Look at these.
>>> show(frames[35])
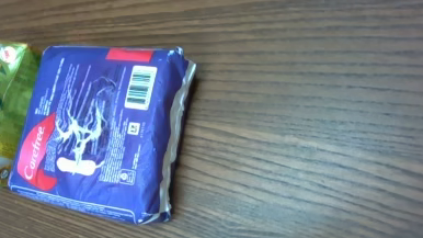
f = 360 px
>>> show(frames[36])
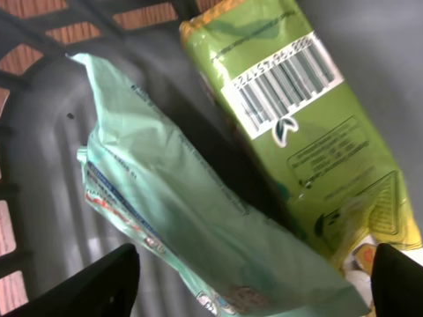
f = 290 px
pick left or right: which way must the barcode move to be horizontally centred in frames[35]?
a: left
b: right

b

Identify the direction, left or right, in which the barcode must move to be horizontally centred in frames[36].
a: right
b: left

b

